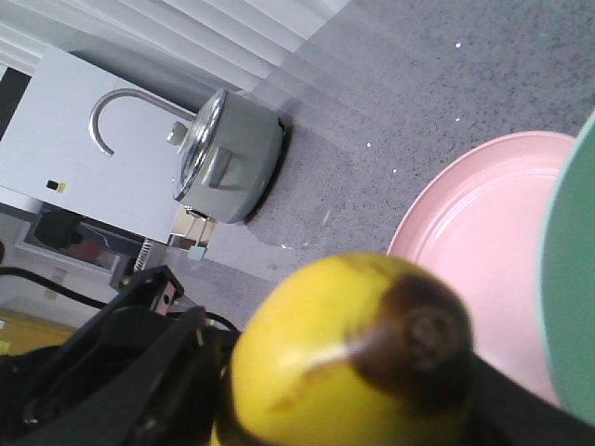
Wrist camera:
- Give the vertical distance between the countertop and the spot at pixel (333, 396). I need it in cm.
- Its height is 20.5 cm.
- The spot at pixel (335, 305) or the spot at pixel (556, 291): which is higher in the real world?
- The spot at pixel (335, 305) is higher.
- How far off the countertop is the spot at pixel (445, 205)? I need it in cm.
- Its height is 1.6 cm.
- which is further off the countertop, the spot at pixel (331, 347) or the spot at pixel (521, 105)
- The spot at pixel (331, 347) is higher.
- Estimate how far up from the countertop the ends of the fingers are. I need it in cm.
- I'd estimate 19.2 cm.
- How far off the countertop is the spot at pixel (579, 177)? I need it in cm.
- It's 9.3 cm up.
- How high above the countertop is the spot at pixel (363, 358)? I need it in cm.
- It's 20.4 cm up.
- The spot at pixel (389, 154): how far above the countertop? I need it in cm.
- It's 0.0 cm up.
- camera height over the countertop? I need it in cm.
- It's 24.7 cm up.
